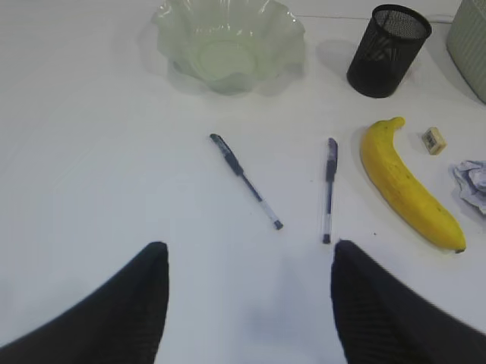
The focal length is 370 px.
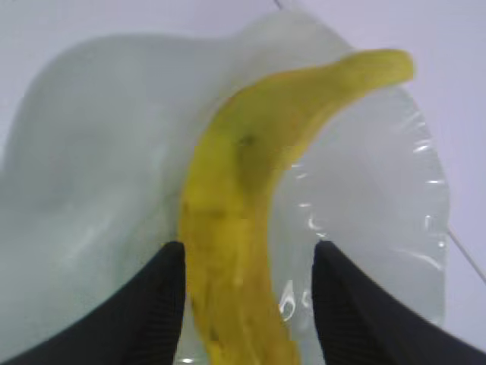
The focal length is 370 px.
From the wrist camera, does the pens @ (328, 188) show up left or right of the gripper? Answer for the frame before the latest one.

Right.

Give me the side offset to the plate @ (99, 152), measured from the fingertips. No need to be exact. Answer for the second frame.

Left: 6cm.

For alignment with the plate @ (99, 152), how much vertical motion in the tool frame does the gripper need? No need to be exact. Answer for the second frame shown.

Up: 2cm.

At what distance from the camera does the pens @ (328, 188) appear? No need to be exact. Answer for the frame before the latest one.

46cm.

